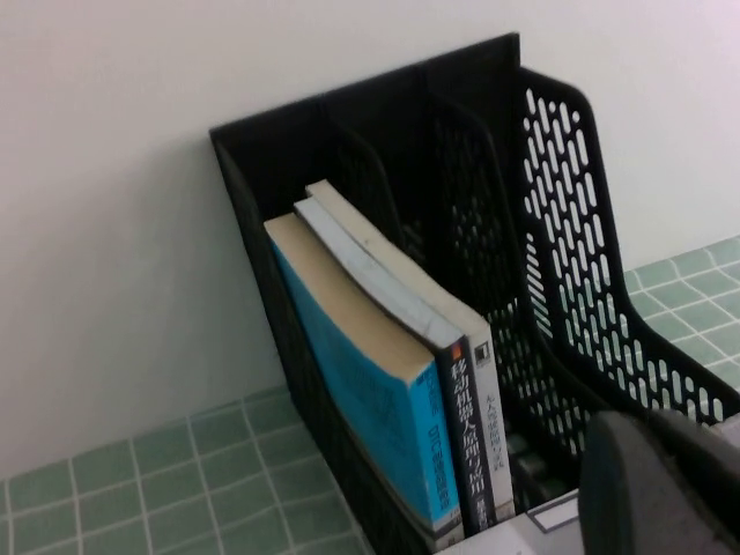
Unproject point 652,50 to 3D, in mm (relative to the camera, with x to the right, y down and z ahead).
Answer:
(245, -206, 620)

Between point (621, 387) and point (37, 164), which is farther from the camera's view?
point (621, 387)

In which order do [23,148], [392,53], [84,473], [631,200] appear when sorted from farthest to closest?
[631,200]
[84,473]
[392,53]
[23,148]

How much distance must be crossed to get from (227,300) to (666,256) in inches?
19.34

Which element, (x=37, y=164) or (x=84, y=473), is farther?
(x=84, y=473)

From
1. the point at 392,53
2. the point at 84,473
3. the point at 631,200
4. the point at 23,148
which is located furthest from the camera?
the point at 631,200

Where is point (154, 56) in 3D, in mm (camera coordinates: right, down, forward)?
(-140, -149, 458)

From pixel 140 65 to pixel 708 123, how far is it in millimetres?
540

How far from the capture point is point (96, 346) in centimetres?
55.5

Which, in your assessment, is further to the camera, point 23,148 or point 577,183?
point 577,183

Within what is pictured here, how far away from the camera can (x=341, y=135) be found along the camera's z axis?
19.46 inches

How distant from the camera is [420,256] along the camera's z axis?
0.612 metres

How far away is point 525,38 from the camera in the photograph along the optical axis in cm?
56.0

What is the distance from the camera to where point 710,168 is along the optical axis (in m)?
0.739

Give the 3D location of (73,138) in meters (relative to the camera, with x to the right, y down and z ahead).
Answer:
(-0.195, -0.097, 0.464)

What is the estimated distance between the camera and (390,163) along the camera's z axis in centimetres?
55.1

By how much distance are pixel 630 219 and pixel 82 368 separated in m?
0.540

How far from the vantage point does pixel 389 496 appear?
1.394 ft

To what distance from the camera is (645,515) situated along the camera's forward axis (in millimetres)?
83

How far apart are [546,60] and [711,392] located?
0.288 m

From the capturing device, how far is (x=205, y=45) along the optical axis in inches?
18.36

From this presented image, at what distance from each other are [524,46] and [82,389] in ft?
1.466

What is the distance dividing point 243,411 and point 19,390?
183 millimetres
